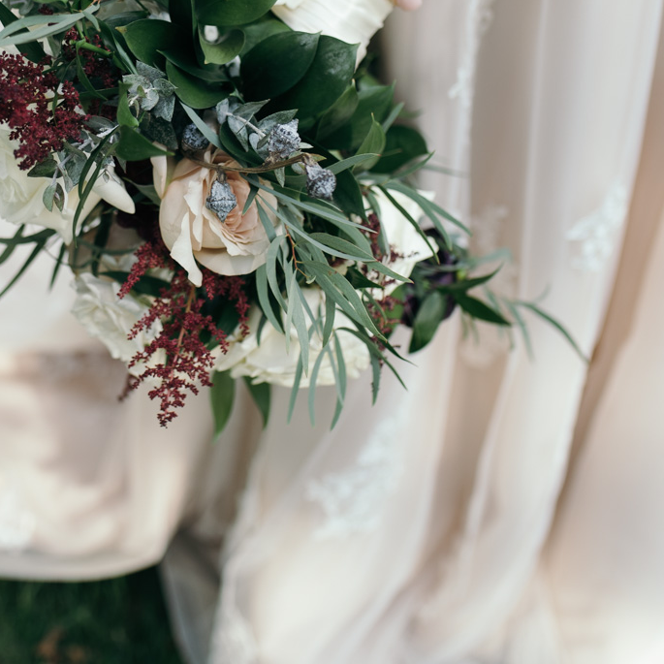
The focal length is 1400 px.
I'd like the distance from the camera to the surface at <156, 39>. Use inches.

Its depth is about 28.9 in.

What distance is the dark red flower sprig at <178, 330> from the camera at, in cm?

76.3 cm.

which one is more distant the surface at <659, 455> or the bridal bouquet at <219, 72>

The surface at <659, 455>.

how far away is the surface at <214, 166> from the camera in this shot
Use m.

Looks like 0.736 m.

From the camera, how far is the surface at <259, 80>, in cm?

Roughly 76.5 cm from the viewpoint.

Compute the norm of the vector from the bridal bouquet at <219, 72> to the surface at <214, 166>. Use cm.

Roughly 5.8 cm in a straight line.

